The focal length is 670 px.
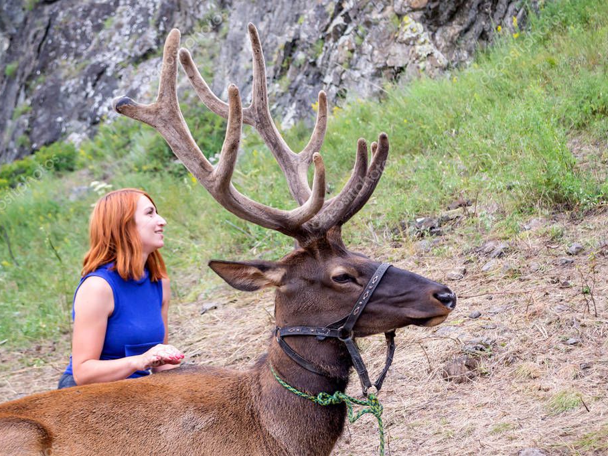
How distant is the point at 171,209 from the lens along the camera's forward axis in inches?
392

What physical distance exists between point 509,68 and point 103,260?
240 inches

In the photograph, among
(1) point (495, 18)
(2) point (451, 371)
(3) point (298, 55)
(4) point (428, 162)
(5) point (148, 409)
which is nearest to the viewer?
(5) point (148, 409)

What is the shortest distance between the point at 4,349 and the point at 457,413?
5385 mm

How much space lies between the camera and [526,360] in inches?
173

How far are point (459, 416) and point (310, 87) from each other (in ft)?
25.1

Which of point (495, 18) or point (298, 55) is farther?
point (298, 55)

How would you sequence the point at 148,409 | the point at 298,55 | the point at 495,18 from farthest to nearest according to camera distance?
1. the point at 298,55
2. the point at 495,18
3. the point at 148,409

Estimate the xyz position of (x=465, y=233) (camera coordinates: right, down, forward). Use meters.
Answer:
(1.54, 0.05, 6.33)

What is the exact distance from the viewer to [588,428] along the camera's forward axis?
139 inches

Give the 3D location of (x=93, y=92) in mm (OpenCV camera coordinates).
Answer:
(-4998, -3211, 15917)

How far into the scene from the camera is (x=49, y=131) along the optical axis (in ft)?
52.9

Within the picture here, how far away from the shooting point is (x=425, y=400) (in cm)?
442

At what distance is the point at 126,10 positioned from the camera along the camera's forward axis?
16584 millimetres

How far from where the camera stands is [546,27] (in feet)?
28.4

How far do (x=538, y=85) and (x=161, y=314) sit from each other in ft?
18.0

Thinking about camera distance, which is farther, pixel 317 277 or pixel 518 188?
pixel 518 188

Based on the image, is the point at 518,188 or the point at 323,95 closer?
the point at 323,95

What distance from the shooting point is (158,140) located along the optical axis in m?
12.3

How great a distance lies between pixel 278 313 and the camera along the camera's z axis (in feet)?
11.9

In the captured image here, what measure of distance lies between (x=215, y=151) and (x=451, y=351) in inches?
292

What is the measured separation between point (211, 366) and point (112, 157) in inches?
401

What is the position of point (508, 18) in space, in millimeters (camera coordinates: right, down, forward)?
(2896, -2966, 9361)
